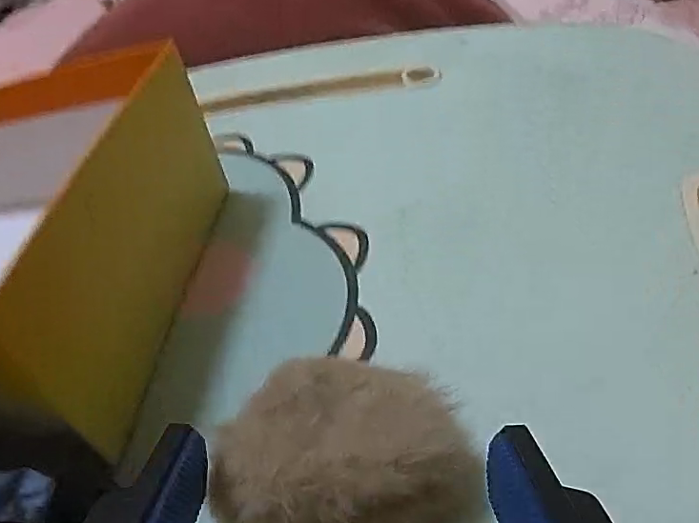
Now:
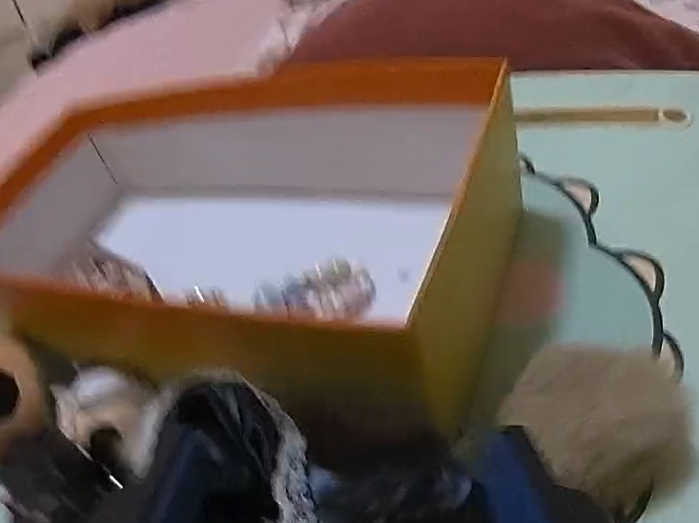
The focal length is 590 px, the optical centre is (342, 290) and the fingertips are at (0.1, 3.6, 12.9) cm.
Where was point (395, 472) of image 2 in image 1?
out of view
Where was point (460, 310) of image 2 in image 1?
[100, 303]
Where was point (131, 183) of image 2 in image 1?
out of view
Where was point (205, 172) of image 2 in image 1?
out of view
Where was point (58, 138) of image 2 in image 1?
out of view
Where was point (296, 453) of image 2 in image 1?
out of view
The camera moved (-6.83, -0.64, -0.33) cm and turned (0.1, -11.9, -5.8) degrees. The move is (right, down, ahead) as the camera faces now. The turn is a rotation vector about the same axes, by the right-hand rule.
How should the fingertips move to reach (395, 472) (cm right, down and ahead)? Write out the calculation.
Match in image 1: out of view, so can't triangulate
Depth ≈ 12.4 cm
Right of the camera ≈ 1.2 cm
Down from the camera ≈ 4.0 cm
Offset = (right, down, depth) - fingertips = (1.2, 4.0, 12.4) - (0.1, 3.6, 12.9) = (1.1, 0.4, -0.5) cm
Is that point where the fingertips would close? yes
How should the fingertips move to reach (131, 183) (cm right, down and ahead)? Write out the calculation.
Match in image 1: out of view, so can't triangulate
Depth ≈ 32.8 cm
Right of the camera ≈ -12.5 cm
Down from the camera ≈ -6.3 cm
Offset = (right, down, depth) - fingertips = (-12.5, -6.3, 32.8) - (0.1, 3.6, 12.9) = (-12.6, -9.9, 19.9) cm
Is that point where the fingertips would close? no
